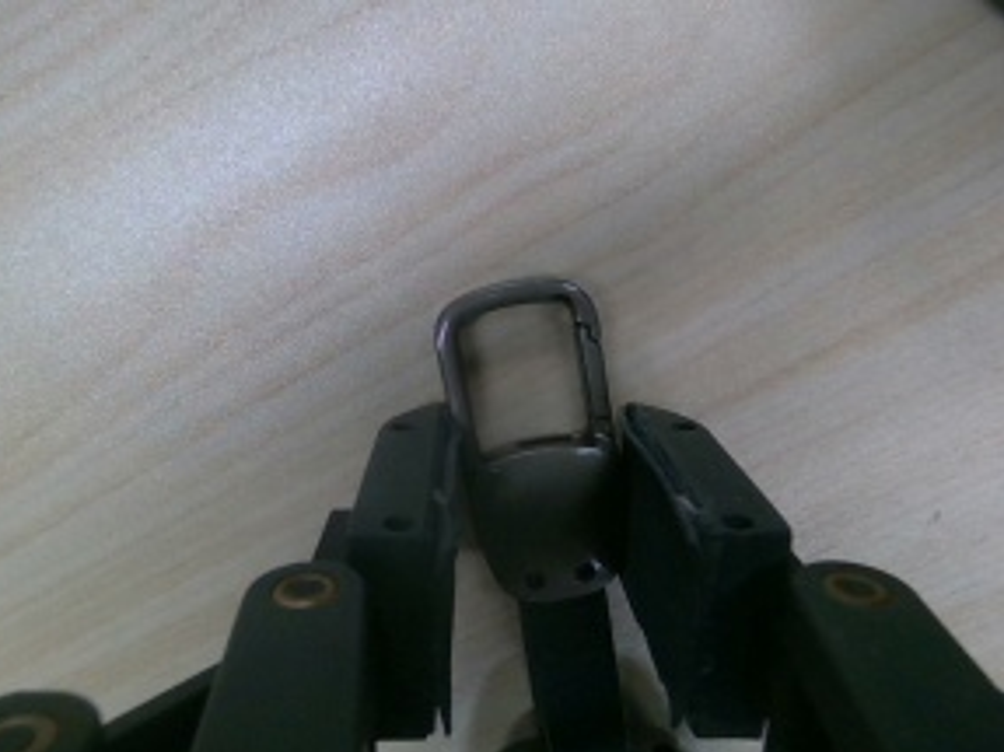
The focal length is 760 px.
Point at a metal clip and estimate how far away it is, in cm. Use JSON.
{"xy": [519, 358], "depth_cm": 10.2}
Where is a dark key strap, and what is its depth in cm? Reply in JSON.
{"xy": [547, 526], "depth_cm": 8.9}
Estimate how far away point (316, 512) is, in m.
0.11
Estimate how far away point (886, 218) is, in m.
0.10
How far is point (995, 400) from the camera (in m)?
0.11
